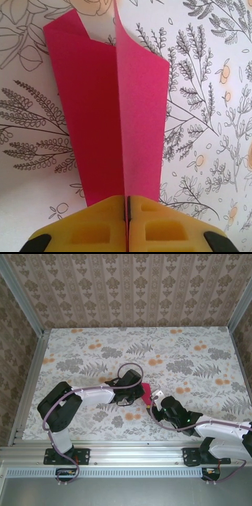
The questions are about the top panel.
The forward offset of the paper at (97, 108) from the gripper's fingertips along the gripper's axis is 34 mm.
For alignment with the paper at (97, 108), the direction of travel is left.
